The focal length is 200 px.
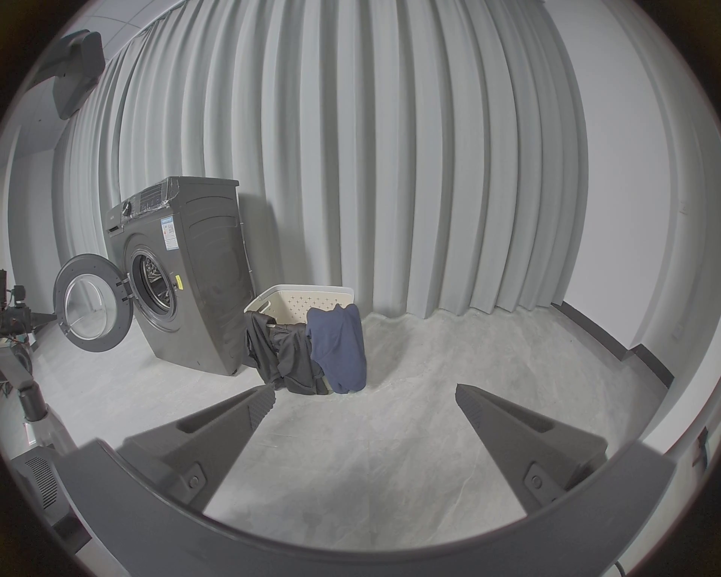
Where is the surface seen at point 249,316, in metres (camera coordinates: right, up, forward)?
(-0.369, -0.095, 0.595)

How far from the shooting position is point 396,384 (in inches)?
29.64

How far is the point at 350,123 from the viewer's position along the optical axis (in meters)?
0.743

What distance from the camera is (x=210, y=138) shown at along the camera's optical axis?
0.731 m

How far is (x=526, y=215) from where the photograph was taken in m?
0.896

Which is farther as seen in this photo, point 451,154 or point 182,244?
point 451,154

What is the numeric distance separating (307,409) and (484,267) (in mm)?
1194

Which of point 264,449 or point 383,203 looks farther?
point 383,203

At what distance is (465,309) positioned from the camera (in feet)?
3.877

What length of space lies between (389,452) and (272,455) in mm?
372

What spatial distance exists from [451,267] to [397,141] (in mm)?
733

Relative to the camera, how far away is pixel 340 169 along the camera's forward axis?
2.830 ft

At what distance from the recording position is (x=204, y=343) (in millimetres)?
659

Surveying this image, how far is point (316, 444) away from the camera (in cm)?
52.2

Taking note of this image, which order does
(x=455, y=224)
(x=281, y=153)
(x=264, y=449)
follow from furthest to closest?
(x=455, y=224) > (x=281, y=153) > (x=264, y=449)

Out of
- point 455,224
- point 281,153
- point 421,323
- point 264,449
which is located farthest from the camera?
point 421,323

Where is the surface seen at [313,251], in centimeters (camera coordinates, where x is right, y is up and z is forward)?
(-24.8, 19.5, 100.9)

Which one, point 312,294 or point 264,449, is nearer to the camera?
point 264,449

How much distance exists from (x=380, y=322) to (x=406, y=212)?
64.9 cm

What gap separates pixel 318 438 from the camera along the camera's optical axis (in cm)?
54.2

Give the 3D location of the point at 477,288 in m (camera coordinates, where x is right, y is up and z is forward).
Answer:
(0.748, -0.002, 1.147)

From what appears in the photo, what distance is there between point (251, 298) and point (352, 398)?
71.3 cm

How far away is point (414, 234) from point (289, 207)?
2.196ft
